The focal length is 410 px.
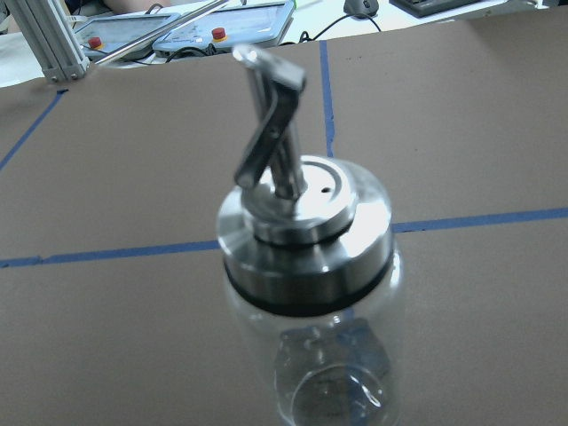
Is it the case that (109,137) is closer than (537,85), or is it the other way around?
(537,85)

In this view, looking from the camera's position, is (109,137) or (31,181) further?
(109,137)

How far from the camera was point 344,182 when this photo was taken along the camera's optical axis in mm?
114

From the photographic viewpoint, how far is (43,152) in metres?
0.503

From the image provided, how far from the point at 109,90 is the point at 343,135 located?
1.245 feet

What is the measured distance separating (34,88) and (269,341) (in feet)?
2.284

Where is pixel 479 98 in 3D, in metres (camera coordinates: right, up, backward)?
(0.211, 0.122, -0.445)

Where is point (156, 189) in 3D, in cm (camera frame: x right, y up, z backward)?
(-12.9, 2.2, -41.4)

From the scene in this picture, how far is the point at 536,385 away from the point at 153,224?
1.020 feet

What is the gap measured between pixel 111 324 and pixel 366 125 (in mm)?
310

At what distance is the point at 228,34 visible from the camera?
0.897m

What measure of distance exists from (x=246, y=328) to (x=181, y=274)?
0.209m

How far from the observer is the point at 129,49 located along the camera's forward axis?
903 millimetres

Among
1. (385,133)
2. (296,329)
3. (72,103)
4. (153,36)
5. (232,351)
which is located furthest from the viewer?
(153,36)

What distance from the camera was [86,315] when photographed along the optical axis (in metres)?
0.312

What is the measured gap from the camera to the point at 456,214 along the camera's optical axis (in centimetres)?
33.0

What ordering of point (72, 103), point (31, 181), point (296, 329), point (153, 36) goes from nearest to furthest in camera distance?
point (296, 329) → point (31, 181) → point (72, 103) → point (153, 36)

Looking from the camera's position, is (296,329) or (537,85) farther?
(537,85)

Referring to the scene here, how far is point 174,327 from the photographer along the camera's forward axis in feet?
0.957

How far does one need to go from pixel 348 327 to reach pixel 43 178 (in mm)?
452

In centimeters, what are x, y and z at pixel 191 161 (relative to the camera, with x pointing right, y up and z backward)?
(-10.1, 5.4, -44.2)

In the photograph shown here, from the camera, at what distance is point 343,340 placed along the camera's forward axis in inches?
5.02

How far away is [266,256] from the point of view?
0.108 meters
